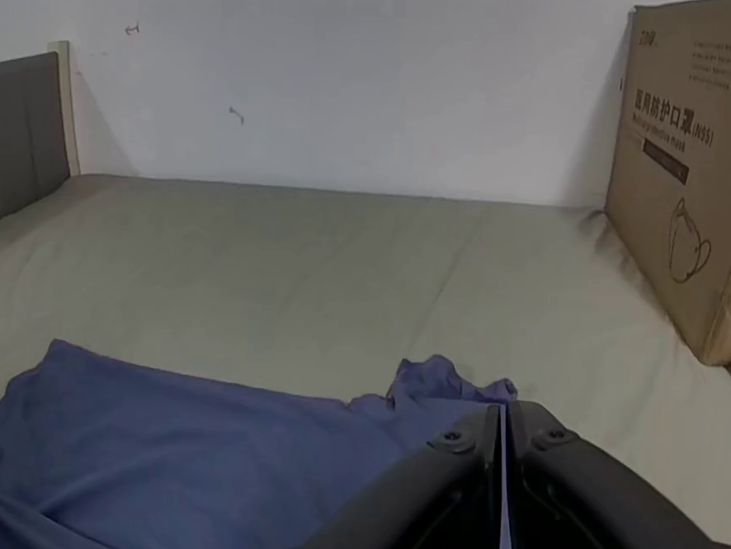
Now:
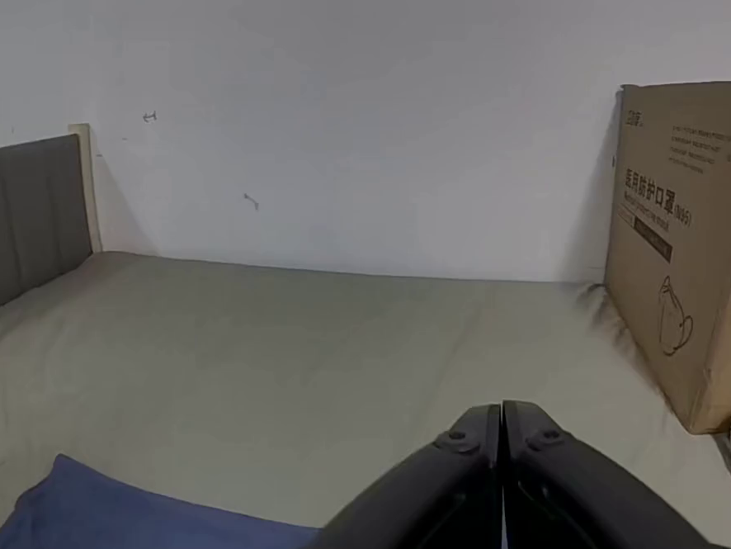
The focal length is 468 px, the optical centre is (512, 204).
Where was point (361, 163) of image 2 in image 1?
[356, 74]
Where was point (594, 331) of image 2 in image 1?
[597, 258]
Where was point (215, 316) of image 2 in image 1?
[196, 234]
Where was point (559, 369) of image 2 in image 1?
[564, 293]
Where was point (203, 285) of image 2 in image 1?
[184, 203]
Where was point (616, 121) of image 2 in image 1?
[627, 43]
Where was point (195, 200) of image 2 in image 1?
[177, 116]
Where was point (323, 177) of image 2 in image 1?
[315, 89]
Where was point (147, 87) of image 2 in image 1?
out of view
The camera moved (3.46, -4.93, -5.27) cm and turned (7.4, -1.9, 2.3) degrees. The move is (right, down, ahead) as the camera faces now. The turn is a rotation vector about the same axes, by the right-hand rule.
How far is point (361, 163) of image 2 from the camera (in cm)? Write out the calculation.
Match in image 1: (356, 74)
Lens distortion: too large to triangulate
Depth by eye ≈ 109.8 cm
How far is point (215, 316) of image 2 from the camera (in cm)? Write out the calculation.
Match in image 1: (196, 234)
Lens distortion: too large to triangulate
Depth by eye ≈ 81.5 cm
